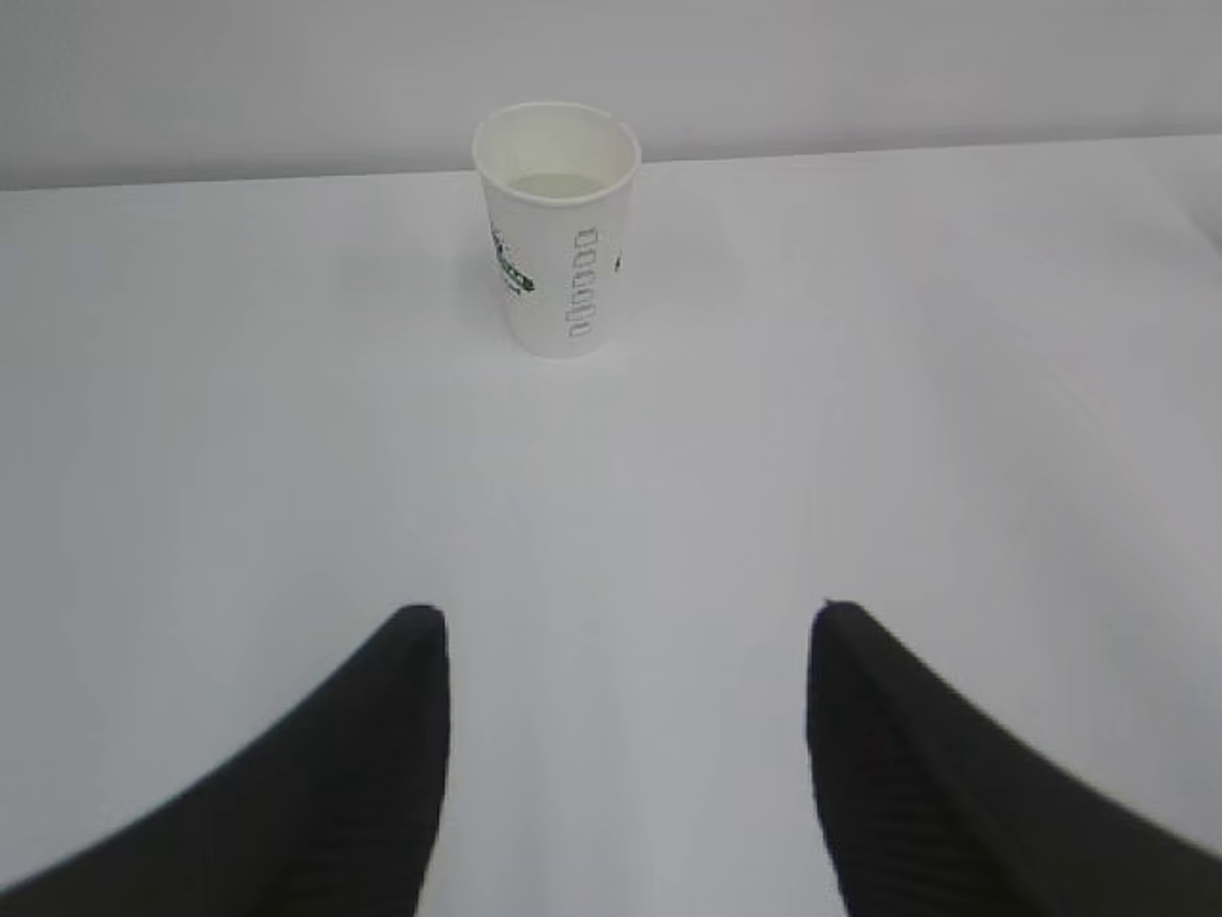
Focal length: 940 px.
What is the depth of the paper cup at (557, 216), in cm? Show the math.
Real span ≈ 13.3 cm
Endpoints: (557, 104), (557, 356)
Apparent span = 356 − 104 = 252 px
Distance = focal length × real span ÷ apparent span = 940 × 13.3 ÷ 252 = 49.6 cm
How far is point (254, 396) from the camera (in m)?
0.505
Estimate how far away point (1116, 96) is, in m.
0.698
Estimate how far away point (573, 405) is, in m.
0.506
